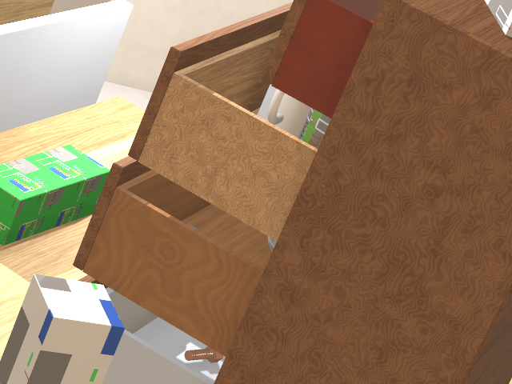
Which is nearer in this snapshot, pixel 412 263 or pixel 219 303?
pixel 412 263

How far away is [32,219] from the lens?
7.325 ft

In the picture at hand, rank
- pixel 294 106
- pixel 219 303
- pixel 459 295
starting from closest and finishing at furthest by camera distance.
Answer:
1. pixel 459 295
2. pixel 219 303
3. pixel 294 106

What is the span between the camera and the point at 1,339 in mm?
2014

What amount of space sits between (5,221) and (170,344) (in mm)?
256

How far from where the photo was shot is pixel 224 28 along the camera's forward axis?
1.900m

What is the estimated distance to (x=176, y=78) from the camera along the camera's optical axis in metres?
1.800

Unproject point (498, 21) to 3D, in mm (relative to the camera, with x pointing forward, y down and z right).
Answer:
(1730, -160, 226)

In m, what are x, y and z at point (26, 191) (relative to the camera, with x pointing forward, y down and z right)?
(2.206, 0.000, -0.274)

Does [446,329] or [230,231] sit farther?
[230,231]

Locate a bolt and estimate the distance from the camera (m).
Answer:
(203, 354), 2.101 m

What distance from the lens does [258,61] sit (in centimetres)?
199.8

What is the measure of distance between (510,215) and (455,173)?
2.49 inches

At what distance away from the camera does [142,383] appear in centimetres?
189.7

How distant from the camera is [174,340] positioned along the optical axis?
83.89 inches

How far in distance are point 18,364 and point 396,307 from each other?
1.182 feet

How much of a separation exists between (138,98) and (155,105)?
3236mm

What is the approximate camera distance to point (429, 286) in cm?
172.5
